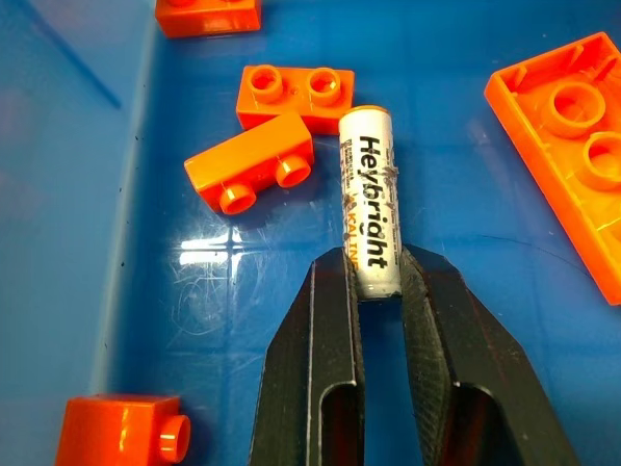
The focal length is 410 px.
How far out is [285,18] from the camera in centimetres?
14.3

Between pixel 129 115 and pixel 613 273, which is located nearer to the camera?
pixel 613 273

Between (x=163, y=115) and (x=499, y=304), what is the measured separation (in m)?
0.12

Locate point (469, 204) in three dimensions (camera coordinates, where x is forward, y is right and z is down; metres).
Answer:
(0.117, 0.046, -0.008)

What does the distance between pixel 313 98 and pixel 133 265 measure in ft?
0.23

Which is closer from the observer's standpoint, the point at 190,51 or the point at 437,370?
the point at 437,370

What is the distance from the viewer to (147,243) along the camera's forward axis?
11.8cm

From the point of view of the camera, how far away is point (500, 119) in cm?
11.6

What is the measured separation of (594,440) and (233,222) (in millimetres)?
107

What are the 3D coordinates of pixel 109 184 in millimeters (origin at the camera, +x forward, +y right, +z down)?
(119, -59, -14)

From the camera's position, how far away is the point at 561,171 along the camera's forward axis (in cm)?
10.4

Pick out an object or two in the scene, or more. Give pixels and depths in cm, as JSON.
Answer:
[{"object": "battery", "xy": [369, 202], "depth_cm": 10.0}, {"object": "long flat orange plate", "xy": [585, 153], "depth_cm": 10.2}]

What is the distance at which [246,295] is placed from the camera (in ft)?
0.37

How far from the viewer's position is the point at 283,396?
60mm

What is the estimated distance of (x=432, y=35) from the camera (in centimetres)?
13.6

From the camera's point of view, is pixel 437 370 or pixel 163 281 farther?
pixel 163 281

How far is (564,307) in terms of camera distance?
0.11m

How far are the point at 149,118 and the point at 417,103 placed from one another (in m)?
0.09
